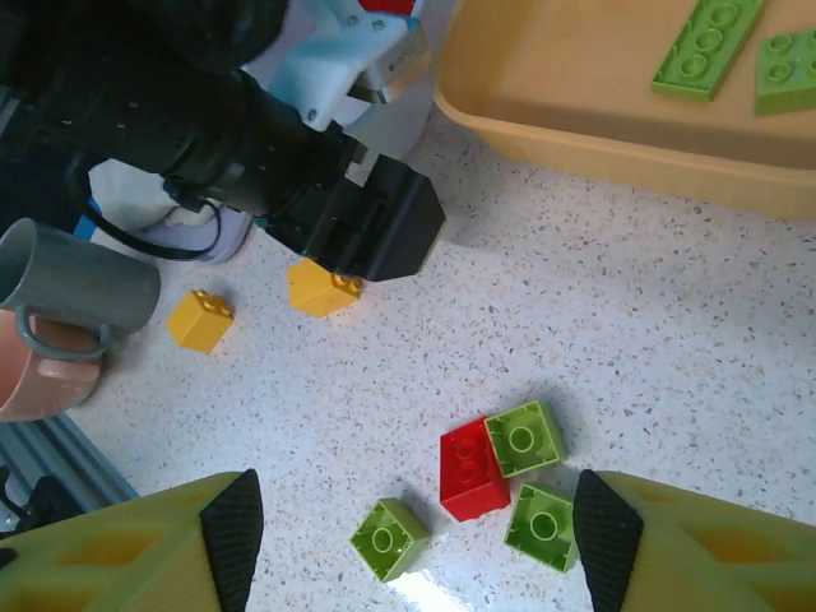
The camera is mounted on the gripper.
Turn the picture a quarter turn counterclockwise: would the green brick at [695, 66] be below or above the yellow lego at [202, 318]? Above.
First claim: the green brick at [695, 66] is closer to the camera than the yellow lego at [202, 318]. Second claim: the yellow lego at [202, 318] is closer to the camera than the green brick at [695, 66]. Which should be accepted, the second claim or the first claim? The first claim.
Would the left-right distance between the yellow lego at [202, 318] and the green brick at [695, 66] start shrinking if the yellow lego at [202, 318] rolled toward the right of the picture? Yes.
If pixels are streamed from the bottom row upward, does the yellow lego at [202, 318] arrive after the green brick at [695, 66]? No.
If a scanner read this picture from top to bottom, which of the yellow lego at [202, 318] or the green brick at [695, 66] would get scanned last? The yellow lego.
